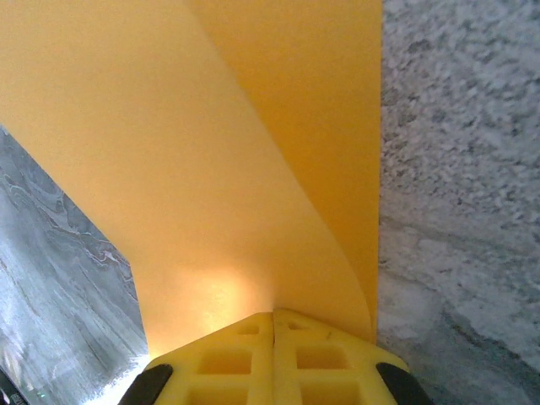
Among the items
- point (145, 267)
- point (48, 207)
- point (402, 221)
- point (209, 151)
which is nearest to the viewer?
point (402, 221)

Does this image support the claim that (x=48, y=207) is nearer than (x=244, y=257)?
No

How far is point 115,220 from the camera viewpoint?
0.423 ft

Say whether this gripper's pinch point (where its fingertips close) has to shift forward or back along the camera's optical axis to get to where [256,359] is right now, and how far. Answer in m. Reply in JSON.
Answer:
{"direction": "back", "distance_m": 0.027}

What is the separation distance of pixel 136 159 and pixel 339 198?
70 millimetres

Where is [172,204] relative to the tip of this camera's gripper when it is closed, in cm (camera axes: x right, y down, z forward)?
(-3.2, -3.5, 1.0)

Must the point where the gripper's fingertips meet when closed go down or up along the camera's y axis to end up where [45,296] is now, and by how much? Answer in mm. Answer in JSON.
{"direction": "down", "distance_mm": 28}

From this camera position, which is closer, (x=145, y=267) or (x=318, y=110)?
(x=318, y=110)

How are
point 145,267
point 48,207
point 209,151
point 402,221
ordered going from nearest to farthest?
point 402,221 < point 209,151 < point 145,267 < point 48,207

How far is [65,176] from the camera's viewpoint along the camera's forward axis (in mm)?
142

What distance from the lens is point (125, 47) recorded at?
0.092 m

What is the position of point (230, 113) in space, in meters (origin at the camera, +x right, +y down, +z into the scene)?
(-0.010, -0.022, 0.080)

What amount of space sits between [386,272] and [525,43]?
4.6 cm

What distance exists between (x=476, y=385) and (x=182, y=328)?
0.095m

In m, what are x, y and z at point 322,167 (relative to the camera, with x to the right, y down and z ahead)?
(0.011, -0.008, 0.071)

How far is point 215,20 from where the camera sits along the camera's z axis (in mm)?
74

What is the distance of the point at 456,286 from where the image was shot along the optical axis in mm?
63

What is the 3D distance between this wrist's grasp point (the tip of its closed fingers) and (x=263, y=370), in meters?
0.032

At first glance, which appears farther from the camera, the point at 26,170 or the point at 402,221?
the point at 26,170

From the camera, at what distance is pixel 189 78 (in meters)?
0.083

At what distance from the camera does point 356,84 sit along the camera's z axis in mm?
63

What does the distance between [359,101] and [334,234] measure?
0.029 meters

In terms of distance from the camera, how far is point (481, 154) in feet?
0.180

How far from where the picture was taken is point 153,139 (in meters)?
0.099

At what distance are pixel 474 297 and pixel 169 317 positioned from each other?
4.14 inches

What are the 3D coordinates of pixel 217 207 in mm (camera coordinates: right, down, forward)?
(-15, 1, 93)

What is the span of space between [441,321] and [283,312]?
0.125ft
